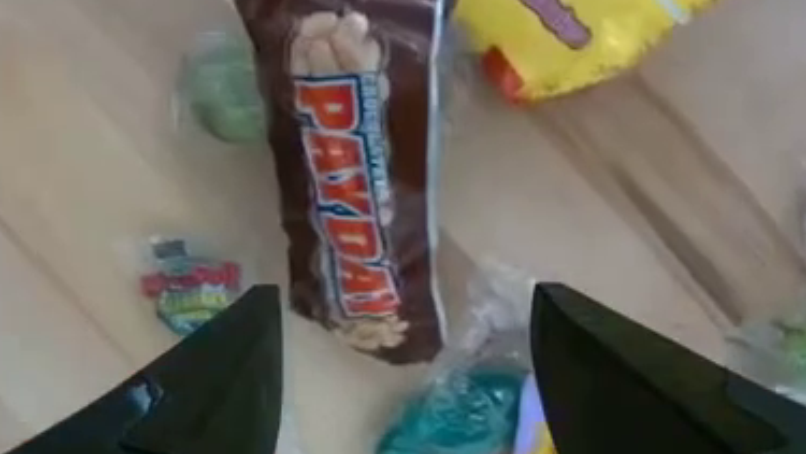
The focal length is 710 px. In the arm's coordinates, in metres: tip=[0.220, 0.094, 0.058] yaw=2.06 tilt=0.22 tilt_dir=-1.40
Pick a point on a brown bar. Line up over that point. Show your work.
Brown bar: at (344, 153)
Spot straight below the gripper: (461, 204)
Error right in the picture ≈ -0.021 m
Error up in the picture ≈ 0.019 m
Picture right, in the arm's axes = (cos(yaw), sin(yaw)) = (cos(2.06), sin(2.06)) = (-0.470, 0.883)
Picture up, in the arm's axes = (-sin(yaw), cos(yaw)) = (-0.883, -0.470)
Move = error right * picture right + error up * picture up = -0.021 * (-0.470, 0.883) + 0.019 * (-0.883, -0.470) = (-0.007, -0.027) m
Target = tip + move = (0.220, 0.094) + (-0.007, -0.027) = (0.213, 0.067) m
Length of the move = sqrt((-0.007)^2 + (-0.027)^2) = 0.028 m
Lined up already (within 0.02 m)? 0.028 >= 0.02, so no
